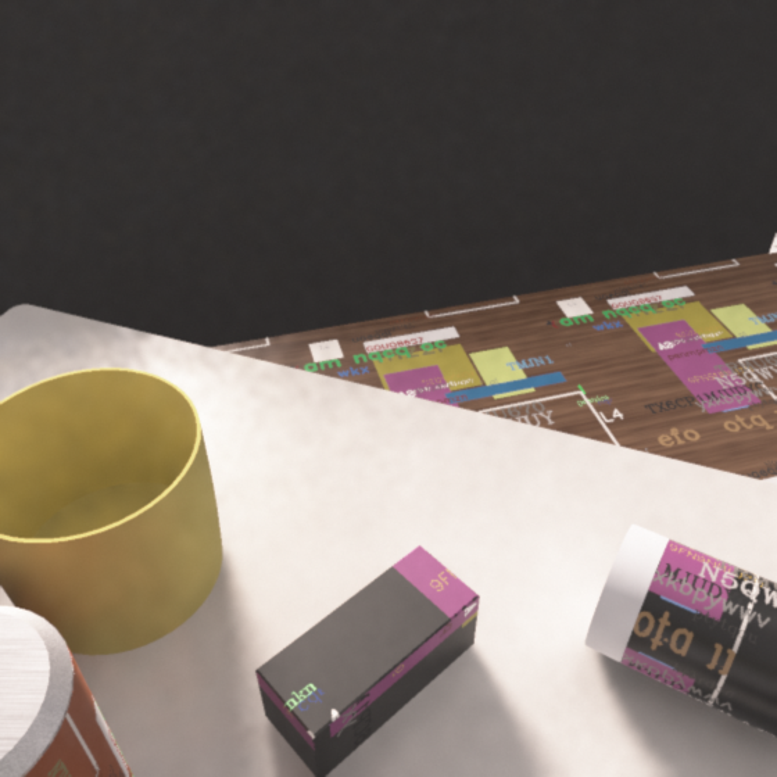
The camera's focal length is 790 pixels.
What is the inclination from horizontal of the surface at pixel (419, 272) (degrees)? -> 90°
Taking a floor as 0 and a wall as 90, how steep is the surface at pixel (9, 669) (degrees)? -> 0°
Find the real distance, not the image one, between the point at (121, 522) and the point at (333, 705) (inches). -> 4 in
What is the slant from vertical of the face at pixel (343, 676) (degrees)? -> 90°
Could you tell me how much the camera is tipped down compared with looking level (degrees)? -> 41°
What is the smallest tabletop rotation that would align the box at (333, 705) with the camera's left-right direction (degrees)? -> 42°
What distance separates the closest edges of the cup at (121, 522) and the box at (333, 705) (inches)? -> 2 in
